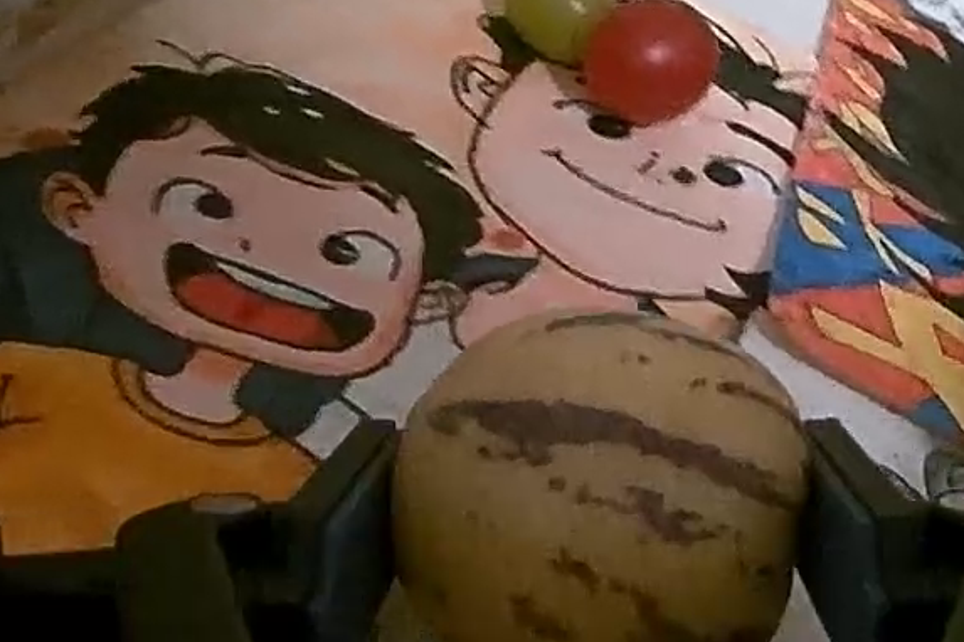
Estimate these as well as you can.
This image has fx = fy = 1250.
width of the red cherry tomato at 653,54 in scene	2.9 centimetres
nearer the camera, the brown ball at 598,494 or the red cherry tomato at 653,54	The brown ball
